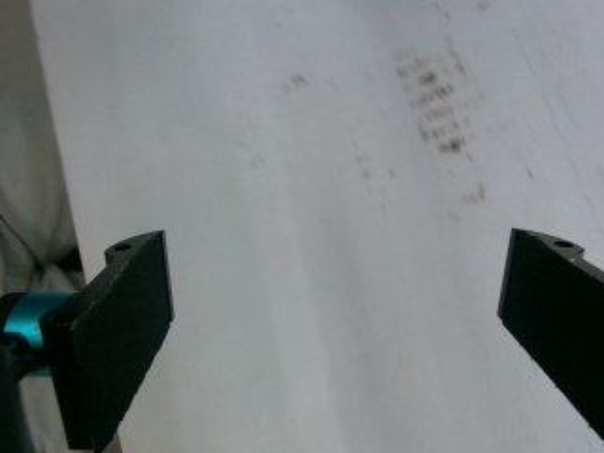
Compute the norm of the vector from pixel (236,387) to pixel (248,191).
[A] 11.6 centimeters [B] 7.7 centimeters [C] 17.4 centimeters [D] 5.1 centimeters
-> [A]
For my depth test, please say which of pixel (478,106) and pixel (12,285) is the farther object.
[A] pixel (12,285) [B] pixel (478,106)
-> [A]
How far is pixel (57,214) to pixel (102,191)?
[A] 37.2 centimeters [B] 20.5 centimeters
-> [B]
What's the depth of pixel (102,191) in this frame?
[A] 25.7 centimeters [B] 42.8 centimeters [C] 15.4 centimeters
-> [A]
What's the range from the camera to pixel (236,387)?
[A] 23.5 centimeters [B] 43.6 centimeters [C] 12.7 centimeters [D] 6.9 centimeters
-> [A]
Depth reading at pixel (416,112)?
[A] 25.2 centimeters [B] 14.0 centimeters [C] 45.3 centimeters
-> [A]
